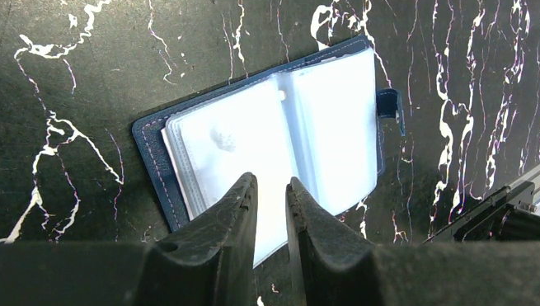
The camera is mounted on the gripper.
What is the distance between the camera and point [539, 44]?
0.413 meters
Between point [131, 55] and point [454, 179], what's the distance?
0.324 meters
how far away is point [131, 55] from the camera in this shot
0.151 meters
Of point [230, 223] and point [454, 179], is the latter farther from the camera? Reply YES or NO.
YES
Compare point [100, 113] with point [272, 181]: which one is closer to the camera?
point [100, 113]
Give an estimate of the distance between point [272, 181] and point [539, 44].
0.414 meters
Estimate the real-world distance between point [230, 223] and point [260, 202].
0.103 meters
